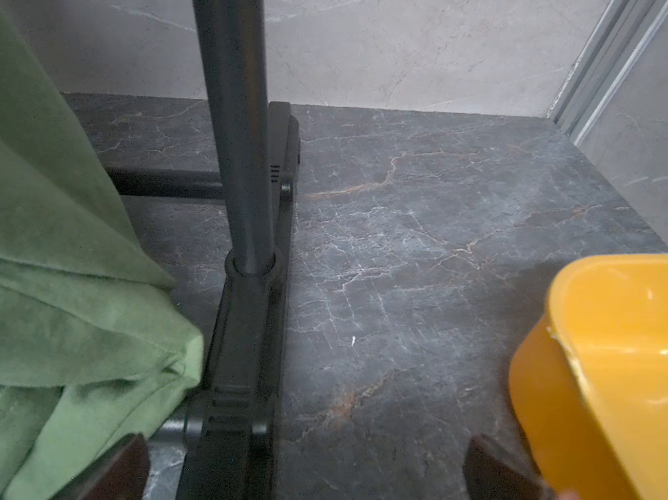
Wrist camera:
Forward distance along the gripper's axis, fingertips to the yellow tray at <655, 363>? Use a full sentence. -> Ignoring sideways offset, the yellow tray at <655, 363> is ahead of the fingertips along the tool axis by 8.6 centimeters.
How far do I need to slide sideways to line up with the yellow tray at <655, 363>? Use a full sentence. -> The lateral shift required before the jaws line up with the yellow tray at <655, 363> is 20.0 centimeters to the right.
